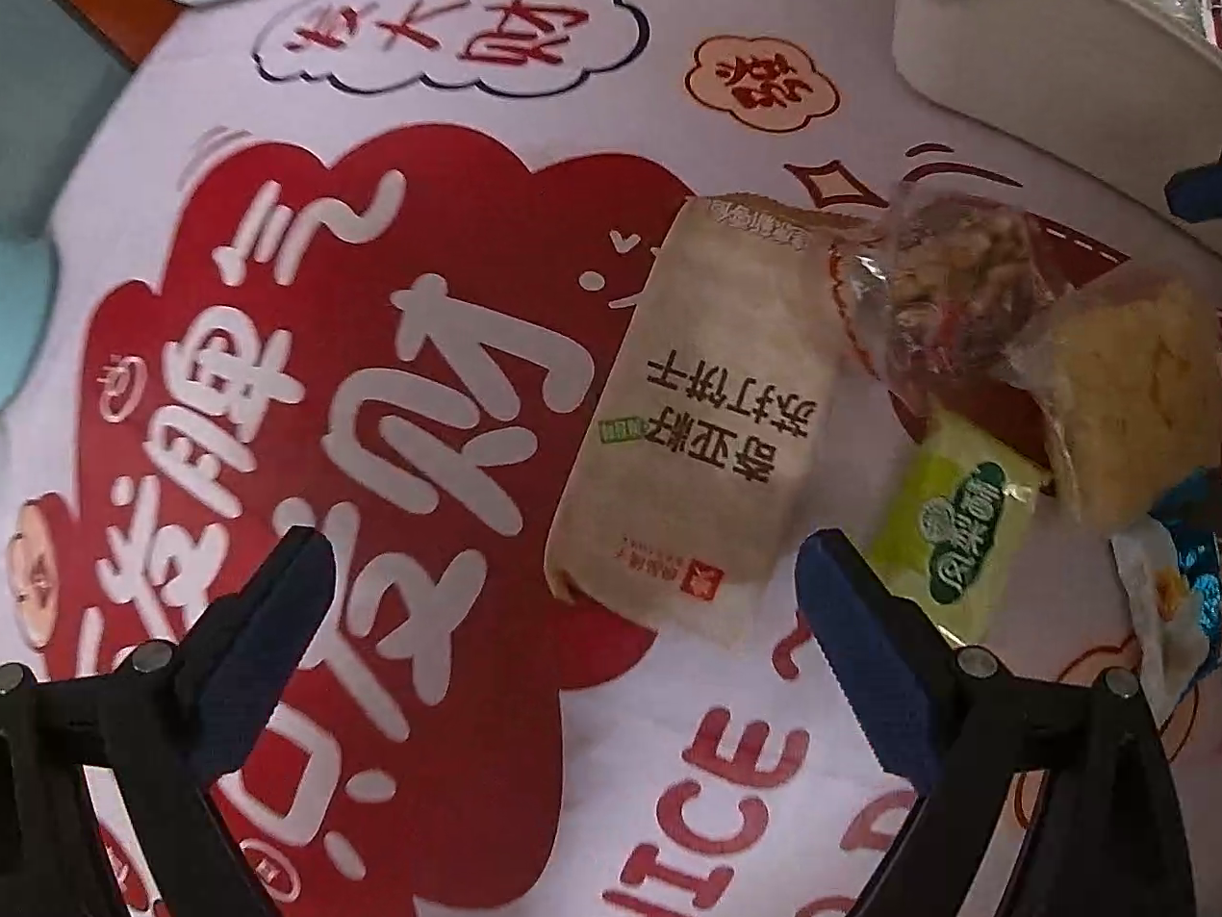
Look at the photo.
Moving the white storage box located at (980, 60) horizontally to reach the paper cracker packet located at (692, 472): right or left?
Answer:
Left
The white storage box located at (980, 60) doesn't move. Which direction in the frame, up or down, does the paper cracker packet located at (692, 472) have to travel to reach it?
Answer:
Up
Quick one: the paper cracker packet located at (692, 472) narrower than 8 cm? Yes or no?
Answer:
Yes
